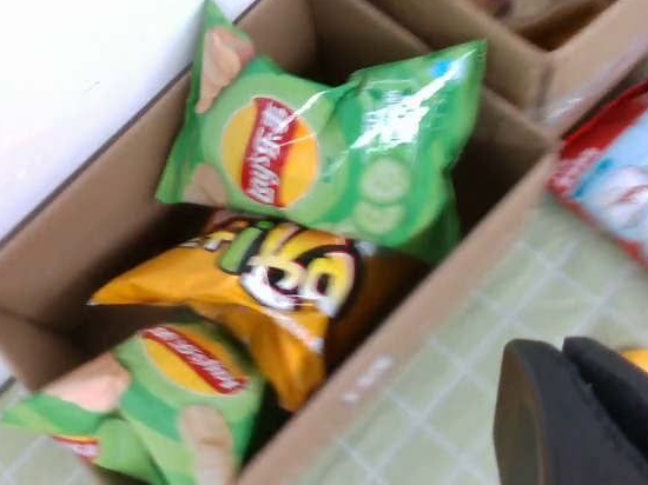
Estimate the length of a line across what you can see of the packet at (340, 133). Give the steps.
Physical size ≈ 17.1 cm
Edge pixels: (186, 110), (459, 151)
Apparent size = sqrt((459 - 186)^2 + (151 - 110)^2) = 276 px
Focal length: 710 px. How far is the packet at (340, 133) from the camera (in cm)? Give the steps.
Distance from the camera = focal length * physical size / apparent size = 710 * 17.1 / 276 = 44.0 cm
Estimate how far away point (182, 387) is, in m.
0.39
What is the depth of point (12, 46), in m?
0.36
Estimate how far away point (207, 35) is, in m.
0.43
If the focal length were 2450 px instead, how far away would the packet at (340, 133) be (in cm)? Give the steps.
Distance from the camera = focal length * physical size / apparent size = 2450 * 17.1 / 276 = 151.8 cm
